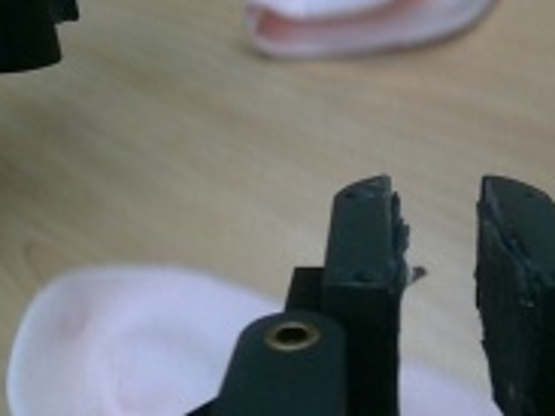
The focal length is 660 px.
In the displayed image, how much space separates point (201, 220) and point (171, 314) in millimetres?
37

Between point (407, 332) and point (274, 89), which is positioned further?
point (274, 89)

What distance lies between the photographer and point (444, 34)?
0.782 ft

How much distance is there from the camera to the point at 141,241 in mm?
228

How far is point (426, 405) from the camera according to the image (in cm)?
16.0

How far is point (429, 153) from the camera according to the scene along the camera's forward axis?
0.683 feet

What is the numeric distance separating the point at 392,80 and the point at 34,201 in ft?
0.45

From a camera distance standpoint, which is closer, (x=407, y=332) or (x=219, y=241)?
(x=407, y=332)

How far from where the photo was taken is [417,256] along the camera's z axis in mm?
188

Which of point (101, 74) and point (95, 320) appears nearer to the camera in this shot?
point (95, 320)

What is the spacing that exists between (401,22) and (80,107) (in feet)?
0.45

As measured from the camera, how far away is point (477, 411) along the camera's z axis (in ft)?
0.51

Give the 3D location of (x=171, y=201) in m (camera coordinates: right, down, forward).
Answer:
(-0.035, -0.002, 0.234)

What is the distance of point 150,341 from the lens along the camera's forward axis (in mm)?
196

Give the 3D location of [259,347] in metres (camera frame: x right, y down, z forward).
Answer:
(-0.002, 0.014, 0.069)

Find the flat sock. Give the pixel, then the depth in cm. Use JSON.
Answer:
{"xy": [119, 347], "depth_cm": 19.8}

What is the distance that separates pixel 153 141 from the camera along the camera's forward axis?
0.840 ft

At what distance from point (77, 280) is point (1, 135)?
10.4 centimetres
